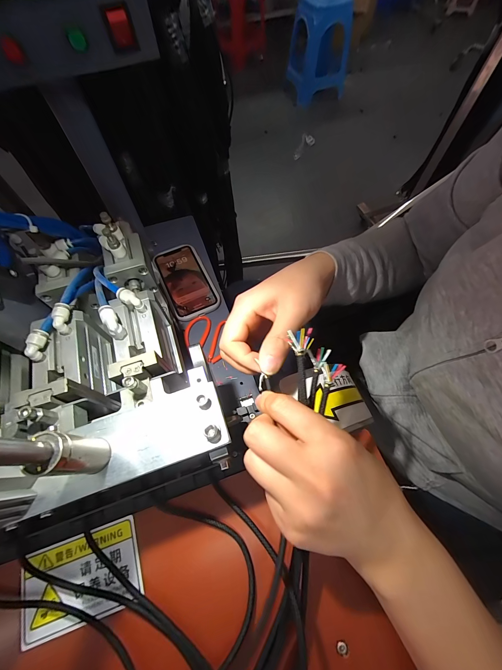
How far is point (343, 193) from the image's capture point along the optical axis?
1.32m

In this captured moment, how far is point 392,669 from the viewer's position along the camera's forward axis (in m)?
0.17

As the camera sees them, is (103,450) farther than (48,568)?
No

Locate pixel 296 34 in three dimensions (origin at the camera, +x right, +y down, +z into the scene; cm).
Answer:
(26.8, -179.2, 161.4)

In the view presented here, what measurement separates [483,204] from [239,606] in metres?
0.36

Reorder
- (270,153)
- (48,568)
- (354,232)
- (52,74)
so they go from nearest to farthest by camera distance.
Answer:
(48,568) → (52,74) → (354,232) → (270,153)

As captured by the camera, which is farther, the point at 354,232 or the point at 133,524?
the point at 354,232

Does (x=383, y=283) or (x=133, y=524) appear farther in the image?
(x=383, y=283)

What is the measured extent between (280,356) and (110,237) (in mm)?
212

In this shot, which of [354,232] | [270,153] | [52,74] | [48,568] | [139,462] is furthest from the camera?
[270,153]

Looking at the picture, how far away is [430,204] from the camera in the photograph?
279 mm

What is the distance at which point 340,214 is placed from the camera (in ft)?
4.49

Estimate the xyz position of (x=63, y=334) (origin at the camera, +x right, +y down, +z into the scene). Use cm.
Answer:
(-17.3, 0.0, 23.7)

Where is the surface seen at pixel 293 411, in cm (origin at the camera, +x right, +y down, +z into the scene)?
(2.5, 4.6, 15.4)

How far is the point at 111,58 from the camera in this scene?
0.26 meters

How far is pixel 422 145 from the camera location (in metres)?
1.76

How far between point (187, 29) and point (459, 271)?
529 mm

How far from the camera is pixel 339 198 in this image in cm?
132.6

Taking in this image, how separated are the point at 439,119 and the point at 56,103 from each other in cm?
239.5

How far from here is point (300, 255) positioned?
0.97 m

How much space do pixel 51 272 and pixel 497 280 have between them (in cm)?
38.7

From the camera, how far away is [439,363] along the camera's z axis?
0.20 m

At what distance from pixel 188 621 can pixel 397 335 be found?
322 mm
